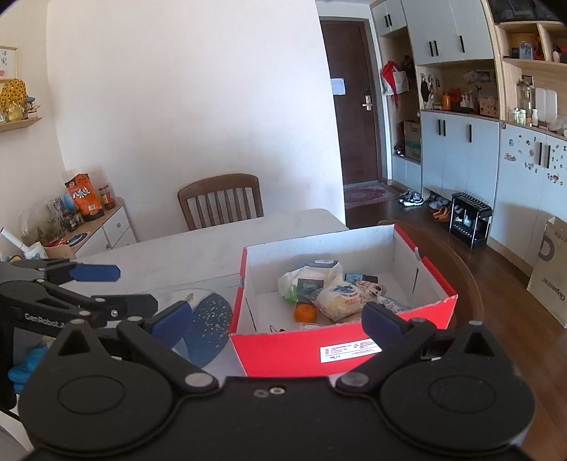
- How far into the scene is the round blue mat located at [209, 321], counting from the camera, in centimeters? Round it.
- About 41 centimetres
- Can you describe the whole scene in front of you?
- I see a home interior with a white table, and an open red and white box holding several packaged items sits on it. A wooden chair stands behind the table, and white cabinets and a dark door are further back. Black robot parts with blue pads are visible at the left, and my black gripper is at the bottom.
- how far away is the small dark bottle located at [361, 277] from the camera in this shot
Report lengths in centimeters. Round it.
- About 41 centimetres
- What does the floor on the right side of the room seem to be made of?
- It seems to be made of brown wood or a wood-look material.
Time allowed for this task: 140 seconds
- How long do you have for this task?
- 140 seconds
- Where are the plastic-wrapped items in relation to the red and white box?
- The plastic-wrapped items are in the red and white box.
